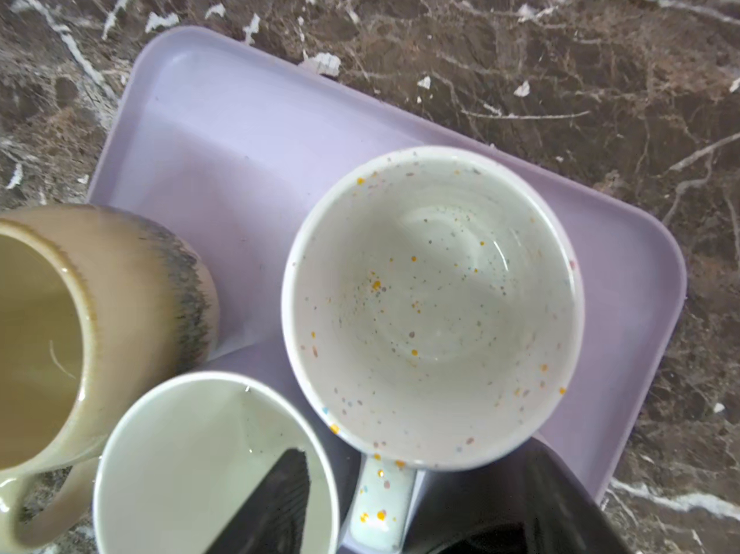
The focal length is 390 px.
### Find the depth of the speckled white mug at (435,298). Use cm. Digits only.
21

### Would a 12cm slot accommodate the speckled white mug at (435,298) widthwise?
Yep.

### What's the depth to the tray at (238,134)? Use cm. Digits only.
22

